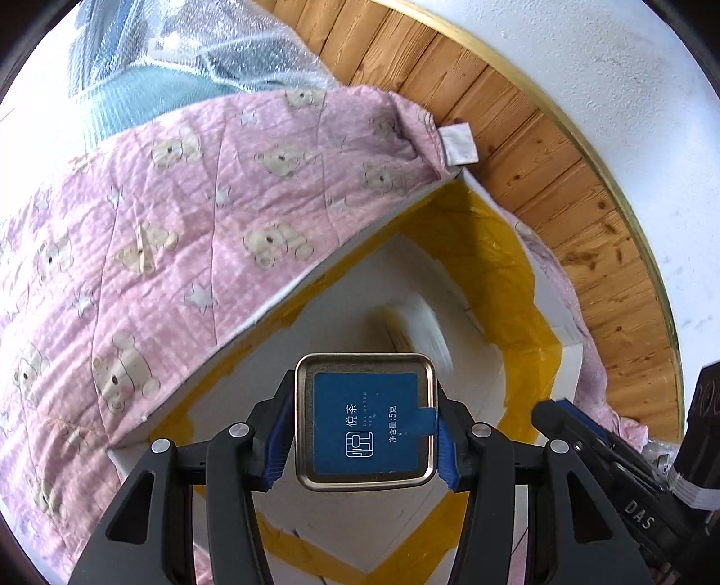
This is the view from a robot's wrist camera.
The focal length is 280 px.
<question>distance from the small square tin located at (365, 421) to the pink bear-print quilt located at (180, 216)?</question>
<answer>approx 0.256 m</answer>
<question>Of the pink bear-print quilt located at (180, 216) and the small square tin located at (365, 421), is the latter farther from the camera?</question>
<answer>no</answer>
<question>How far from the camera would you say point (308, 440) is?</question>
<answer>0.084 m.</answer>
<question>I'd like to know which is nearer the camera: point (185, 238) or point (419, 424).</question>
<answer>point (419, 424)</answer>
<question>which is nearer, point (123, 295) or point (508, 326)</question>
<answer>Point (123, 295), it seems.</answer>
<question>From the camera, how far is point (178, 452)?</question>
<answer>Roughly 0.066 m from the viewpoint.</answer>
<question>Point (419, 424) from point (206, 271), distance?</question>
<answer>They're about 0.211 m apart.</answer>
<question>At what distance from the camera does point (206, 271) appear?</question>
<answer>Its depth is about 0.214 m.</answer>
